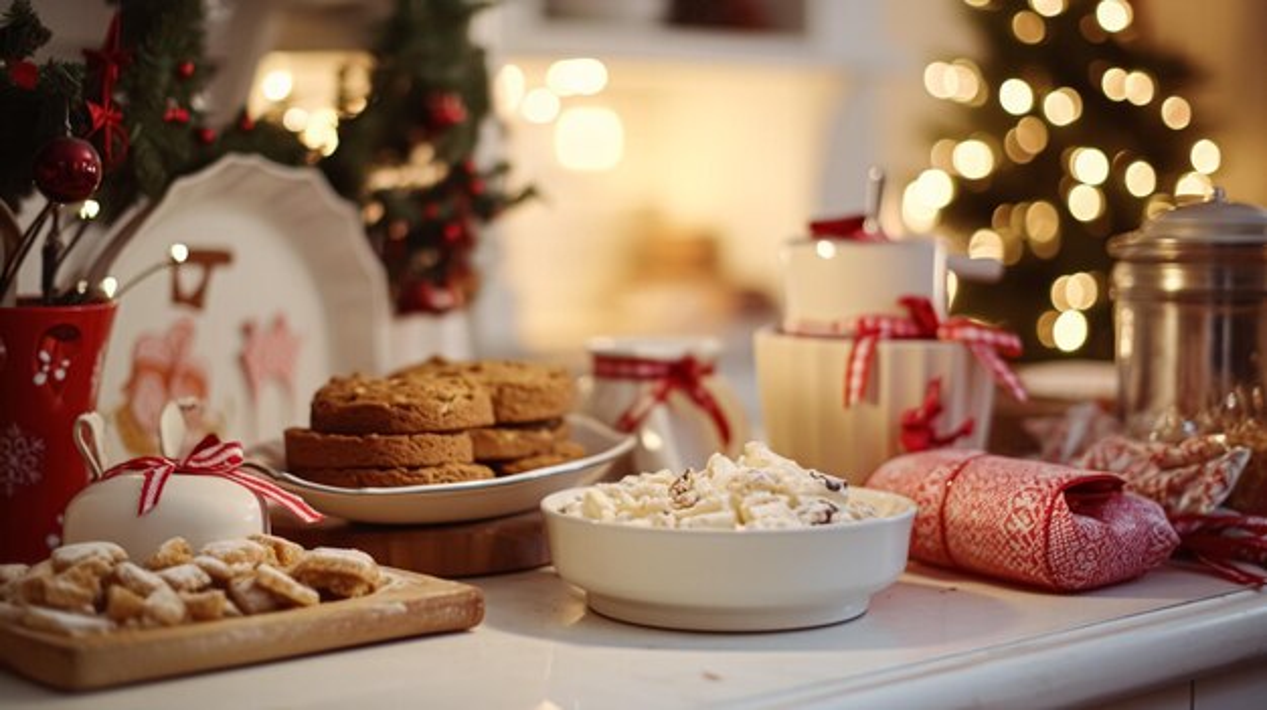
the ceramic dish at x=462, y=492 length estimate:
0.7 ft
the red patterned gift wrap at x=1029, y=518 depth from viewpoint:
4.6 ft
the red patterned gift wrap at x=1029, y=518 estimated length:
0.6 ft
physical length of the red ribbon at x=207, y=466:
0.4 ft
